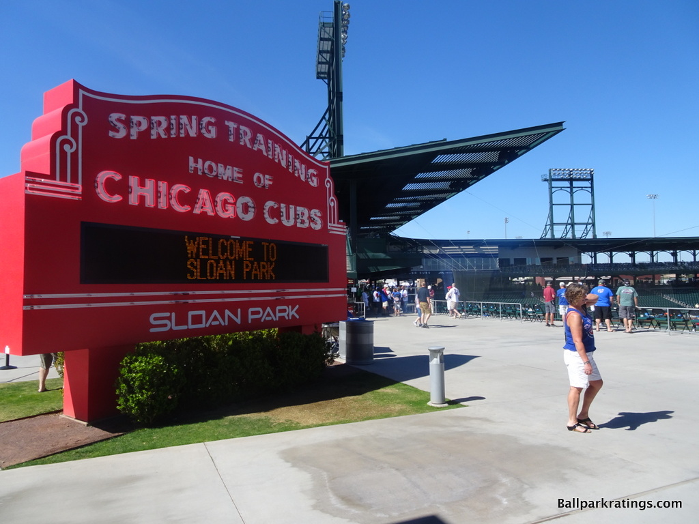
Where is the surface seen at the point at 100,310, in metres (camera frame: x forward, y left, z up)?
(6.99, 3.40, -0.67)

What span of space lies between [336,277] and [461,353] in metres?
4.04

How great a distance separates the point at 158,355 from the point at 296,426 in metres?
2.25

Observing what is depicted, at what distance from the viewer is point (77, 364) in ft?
24.4

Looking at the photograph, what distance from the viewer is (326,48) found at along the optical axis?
114 ft

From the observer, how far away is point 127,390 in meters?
6.98

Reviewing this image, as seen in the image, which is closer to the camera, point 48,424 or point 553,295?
point 48,424

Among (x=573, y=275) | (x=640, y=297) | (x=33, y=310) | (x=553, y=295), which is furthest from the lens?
(x=573, y=275)

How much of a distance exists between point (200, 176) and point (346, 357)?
18.9ft

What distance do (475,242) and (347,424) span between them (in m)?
43.4

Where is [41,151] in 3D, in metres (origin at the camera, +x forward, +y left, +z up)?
(6.61, 3.99, 1.43)

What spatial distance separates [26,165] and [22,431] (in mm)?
3666

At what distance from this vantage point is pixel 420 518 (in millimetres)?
4137

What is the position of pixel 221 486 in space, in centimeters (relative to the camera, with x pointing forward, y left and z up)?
(486, 122, -213)

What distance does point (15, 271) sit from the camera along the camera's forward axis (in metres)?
6.32

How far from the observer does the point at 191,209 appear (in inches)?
323

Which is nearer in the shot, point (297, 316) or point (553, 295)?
point (297, 316)

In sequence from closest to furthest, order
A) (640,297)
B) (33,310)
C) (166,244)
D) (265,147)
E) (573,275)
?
(33,310), (166,244), (265,147), (640,297), (573,275)

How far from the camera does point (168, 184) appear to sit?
7984 mm

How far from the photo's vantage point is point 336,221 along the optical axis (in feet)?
37.1

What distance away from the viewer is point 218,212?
28.2ft

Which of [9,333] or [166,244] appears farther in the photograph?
[166,244]

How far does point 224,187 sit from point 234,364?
9.83 feet
